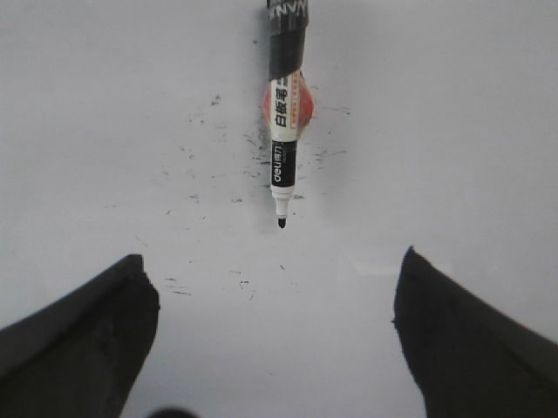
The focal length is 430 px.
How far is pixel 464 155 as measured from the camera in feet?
0.889

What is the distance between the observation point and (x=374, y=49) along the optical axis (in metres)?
0.245

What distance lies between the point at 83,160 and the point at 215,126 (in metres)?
0.087

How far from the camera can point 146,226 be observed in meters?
0.289

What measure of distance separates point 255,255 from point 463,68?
17.7 cm

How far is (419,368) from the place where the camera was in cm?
10.2

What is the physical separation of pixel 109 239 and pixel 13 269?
7.4cm

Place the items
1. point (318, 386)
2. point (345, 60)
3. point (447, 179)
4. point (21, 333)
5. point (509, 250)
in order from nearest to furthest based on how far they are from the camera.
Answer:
point (21, 333) < point (345, 60) < point (447, 179) < point (509, 250) < point (318, 386)

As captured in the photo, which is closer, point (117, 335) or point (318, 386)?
point (117, 335)

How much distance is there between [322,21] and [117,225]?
18.5 centimetres

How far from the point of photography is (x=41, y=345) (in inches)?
2.65

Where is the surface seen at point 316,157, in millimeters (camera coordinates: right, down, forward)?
(24, -21, 271)

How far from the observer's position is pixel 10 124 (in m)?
0.260

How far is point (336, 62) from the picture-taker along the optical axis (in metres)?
0.248

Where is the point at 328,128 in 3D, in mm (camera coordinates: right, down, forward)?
(30, -38, 263)

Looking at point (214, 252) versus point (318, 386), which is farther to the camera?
point (318, 386)

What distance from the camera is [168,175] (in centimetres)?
27.5

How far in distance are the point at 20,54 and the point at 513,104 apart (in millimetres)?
289

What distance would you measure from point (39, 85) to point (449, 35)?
237 millimetres

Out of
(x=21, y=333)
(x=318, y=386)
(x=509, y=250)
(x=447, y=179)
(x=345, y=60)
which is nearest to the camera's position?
(x=21, y=333)

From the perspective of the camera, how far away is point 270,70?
0.229m

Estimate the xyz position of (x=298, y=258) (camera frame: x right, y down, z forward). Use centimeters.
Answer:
(1.3, 4.8, 30.0)

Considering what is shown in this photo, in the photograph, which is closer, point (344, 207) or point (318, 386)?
point (344, 207)
